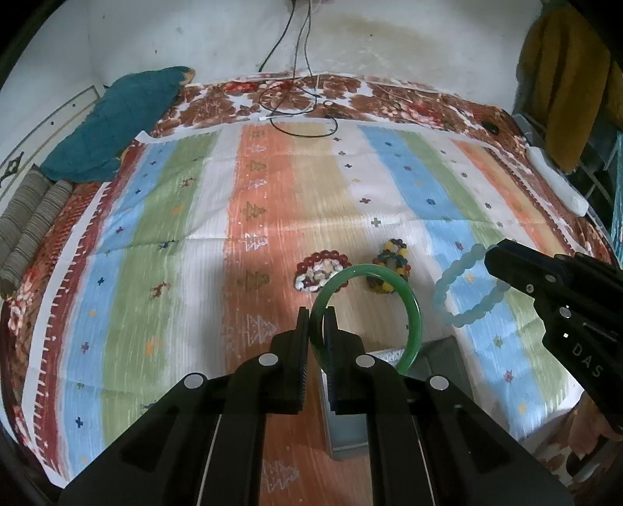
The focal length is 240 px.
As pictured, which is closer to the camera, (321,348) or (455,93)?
(321,348)

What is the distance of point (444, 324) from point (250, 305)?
9.89 inches

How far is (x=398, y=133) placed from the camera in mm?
608

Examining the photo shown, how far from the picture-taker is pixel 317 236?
35.2 centimetres

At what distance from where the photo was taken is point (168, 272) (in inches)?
11.47

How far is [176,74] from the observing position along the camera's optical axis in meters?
0.609

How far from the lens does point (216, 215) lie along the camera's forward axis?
14.11 inches

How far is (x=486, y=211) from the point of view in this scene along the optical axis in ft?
1.430

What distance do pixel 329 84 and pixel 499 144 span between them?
0.755 metres

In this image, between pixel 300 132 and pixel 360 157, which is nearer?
pixel 360 157

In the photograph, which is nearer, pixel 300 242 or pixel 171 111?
pixel 300 242

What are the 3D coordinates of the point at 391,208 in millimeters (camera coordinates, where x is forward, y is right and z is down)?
(398, 132, -85)

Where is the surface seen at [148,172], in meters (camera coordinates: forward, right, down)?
(0.435, -0.390, -0.197)

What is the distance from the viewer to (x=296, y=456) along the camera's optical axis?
0.569ft

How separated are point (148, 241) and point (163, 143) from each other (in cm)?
38.5

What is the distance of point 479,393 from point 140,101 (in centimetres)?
107.2

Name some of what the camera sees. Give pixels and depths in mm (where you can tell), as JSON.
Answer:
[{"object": "multicoloured bead bracelet", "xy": [391, 259]}, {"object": "floral sheet", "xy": [389, 97], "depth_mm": 727}, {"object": "striped cloth", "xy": [195, 234], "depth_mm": 333}, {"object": "teal pillow", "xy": [117, 121]}, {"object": "green bangle", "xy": [413, 308]}]

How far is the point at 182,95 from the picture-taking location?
2.130ft
